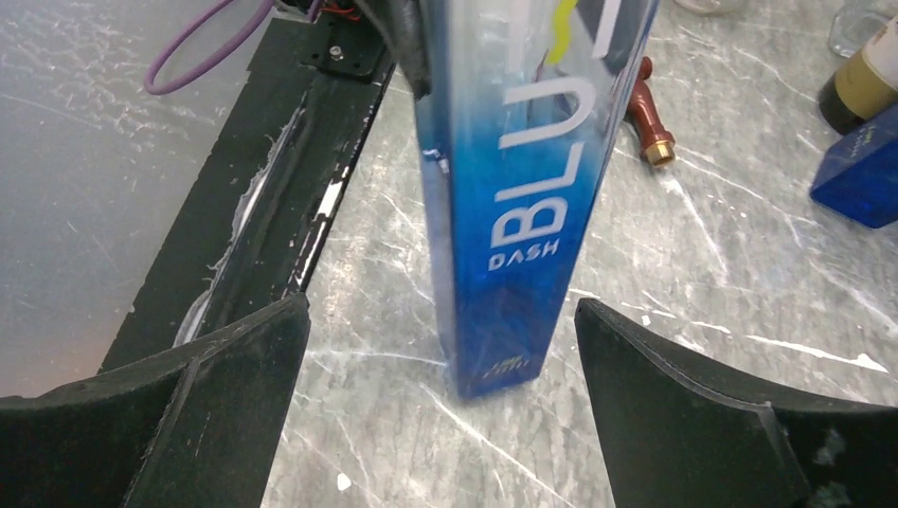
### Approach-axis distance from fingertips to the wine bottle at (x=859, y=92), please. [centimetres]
approx. 25.9 cm

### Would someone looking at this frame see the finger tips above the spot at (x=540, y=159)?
no

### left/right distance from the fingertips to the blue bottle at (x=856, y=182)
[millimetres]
right 310 mm

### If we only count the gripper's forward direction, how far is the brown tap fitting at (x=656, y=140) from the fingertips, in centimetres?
approx. 22.8 cm

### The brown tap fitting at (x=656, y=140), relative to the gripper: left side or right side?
right

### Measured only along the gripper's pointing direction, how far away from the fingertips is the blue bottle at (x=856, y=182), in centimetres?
approx. 18.4 cm

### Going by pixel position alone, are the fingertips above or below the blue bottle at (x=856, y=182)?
below

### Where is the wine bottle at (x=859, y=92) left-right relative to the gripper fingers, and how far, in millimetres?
right 334 mm

